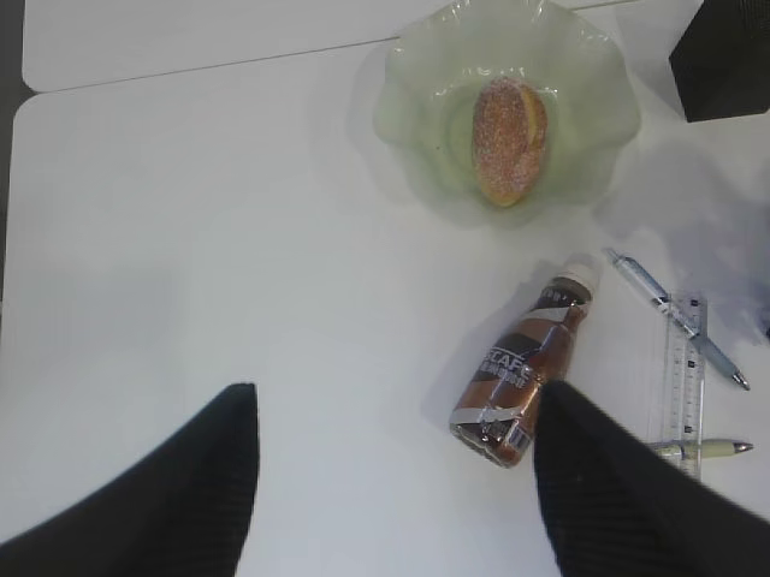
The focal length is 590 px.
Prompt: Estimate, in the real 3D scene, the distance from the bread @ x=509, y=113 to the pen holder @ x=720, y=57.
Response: I get 17.4 centimetres.

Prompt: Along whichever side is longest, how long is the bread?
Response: Around 10.7 centimetres, longest side.

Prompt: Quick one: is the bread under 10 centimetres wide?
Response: yes

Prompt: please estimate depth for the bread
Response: Roughly 48.0 centimetres from the viewpoint.

